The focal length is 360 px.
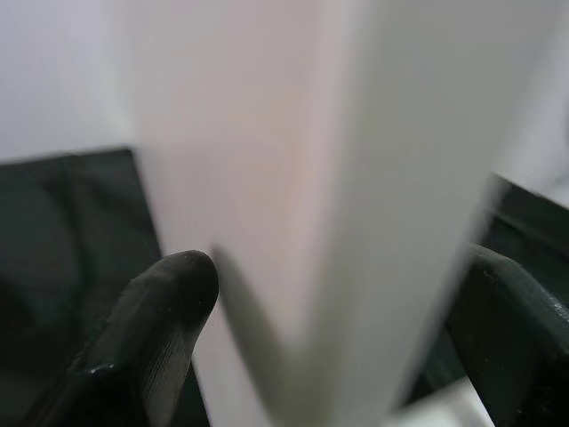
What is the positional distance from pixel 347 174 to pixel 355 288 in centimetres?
2.1

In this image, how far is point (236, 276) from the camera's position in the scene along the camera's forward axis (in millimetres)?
89

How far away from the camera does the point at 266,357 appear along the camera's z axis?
77 millimetres

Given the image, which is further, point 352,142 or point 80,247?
point 80,247

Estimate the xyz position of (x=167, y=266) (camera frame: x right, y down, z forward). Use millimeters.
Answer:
(-27, 12, 79)

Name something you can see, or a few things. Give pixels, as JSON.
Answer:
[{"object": "panel", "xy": [339, 204]}]

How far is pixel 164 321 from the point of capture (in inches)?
2.56

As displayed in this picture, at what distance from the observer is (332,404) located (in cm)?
7.5

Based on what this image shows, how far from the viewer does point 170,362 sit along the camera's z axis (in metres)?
0.068

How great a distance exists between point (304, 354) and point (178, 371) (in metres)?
0.027

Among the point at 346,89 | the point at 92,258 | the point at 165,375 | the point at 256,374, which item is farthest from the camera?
the point at 92,258

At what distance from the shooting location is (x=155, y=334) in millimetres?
62

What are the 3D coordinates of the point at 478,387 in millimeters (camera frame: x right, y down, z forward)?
(40, 37, 76)

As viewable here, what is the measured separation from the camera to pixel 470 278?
0.252 feet

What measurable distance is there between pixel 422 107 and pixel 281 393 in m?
0.059

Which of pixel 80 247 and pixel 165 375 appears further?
pixel 80 247

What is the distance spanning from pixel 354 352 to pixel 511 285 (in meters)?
0.033

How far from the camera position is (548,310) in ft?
0.208
